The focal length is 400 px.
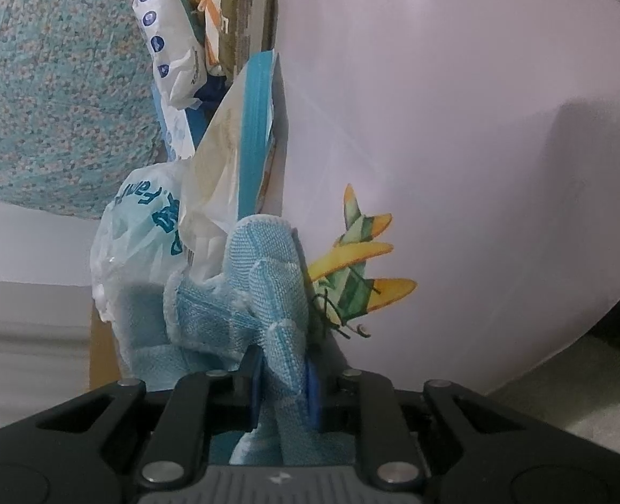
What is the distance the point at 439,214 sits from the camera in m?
0.12

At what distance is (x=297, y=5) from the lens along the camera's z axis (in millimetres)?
180

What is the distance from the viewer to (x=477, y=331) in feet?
0.39

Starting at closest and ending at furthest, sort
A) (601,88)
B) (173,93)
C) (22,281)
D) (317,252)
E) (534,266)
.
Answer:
(601,88) < (534,266) < (317,252) < (173,93) < (22,281)

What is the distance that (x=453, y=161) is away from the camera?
117 mm

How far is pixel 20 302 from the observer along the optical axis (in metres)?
1.55

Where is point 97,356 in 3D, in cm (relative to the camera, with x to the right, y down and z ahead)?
(-24.0, 11.8, 39.3)

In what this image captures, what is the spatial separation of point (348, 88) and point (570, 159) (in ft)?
0.30

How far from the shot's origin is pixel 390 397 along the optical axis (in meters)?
0.08

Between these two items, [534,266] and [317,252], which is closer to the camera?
[534,266]

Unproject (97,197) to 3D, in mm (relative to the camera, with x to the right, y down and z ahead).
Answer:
(-1151, -308, 1933)

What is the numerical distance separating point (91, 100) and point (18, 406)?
1.49 m

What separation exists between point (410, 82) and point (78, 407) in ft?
0.44

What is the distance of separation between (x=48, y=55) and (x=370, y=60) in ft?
6.47

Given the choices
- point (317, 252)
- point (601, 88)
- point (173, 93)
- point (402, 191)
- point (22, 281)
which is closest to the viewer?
point (601, 88)

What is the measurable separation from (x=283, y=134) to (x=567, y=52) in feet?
0.51

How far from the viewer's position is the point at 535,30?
0.273ft

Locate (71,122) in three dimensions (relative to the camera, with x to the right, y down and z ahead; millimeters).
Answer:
(-1173, -659, 1650)

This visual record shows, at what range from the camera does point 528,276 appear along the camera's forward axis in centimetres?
10.8

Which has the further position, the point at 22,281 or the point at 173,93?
the point at 22,281

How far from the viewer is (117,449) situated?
0.205ft

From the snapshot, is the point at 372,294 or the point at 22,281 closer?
the point at 372,294

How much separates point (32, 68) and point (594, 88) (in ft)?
6.89
